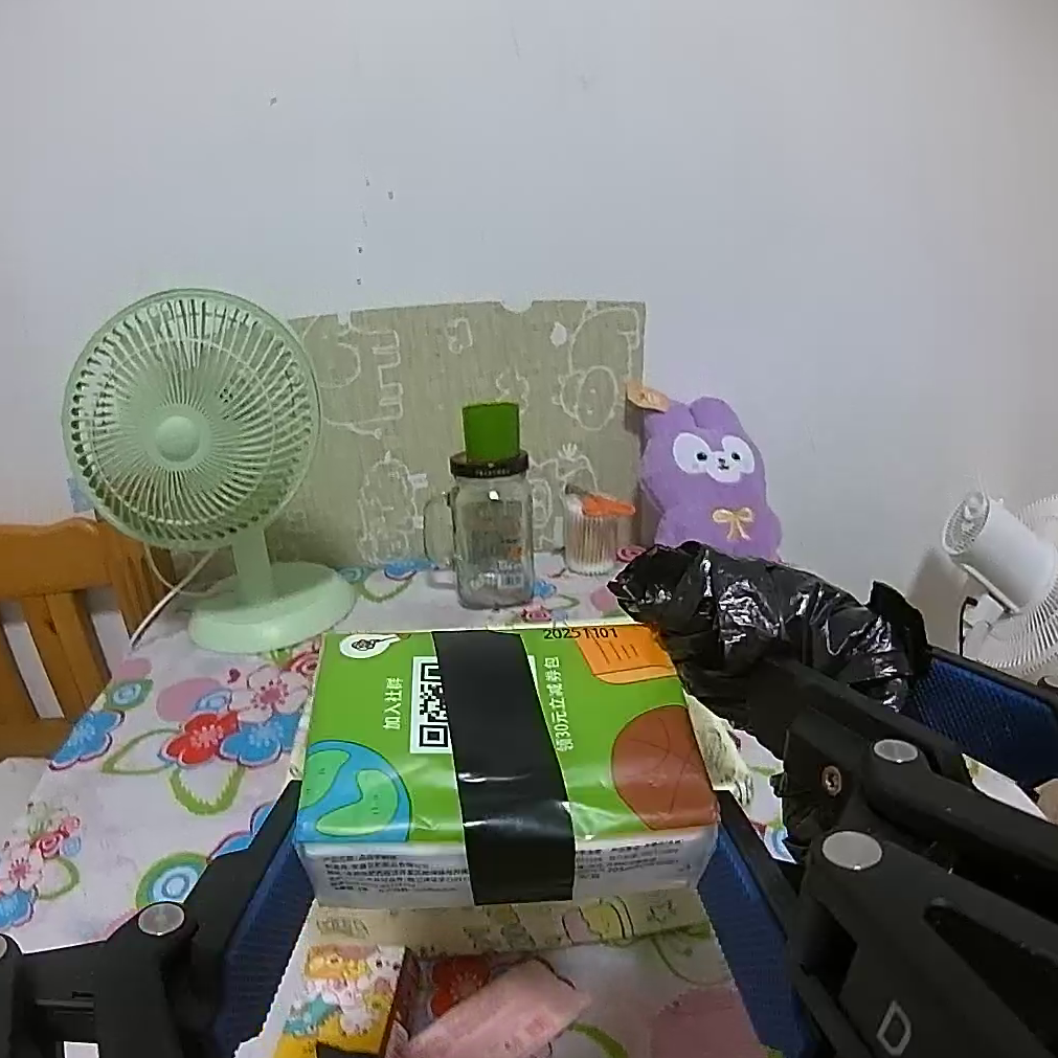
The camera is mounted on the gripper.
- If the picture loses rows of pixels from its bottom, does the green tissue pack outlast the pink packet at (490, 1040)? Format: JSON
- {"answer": "yes"}
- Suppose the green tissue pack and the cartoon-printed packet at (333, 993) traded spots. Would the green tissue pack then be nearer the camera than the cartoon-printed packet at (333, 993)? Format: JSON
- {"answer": "no"}
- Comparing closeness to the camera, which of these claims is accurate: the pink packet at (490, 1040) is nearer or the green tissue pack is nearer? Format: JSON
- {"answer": "the green tissue pack is nearer"}
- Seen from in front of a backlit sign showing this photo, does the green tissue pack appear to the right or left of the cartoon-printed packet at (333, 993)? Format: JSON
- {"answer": "right"}
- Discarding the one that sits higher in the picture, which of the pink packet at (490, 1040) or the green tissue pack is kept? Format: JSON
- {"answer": "the pink packet"}
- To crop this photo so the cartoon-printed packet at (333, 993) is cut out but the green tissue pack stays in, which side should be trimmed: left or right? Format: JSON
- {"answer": "left"}
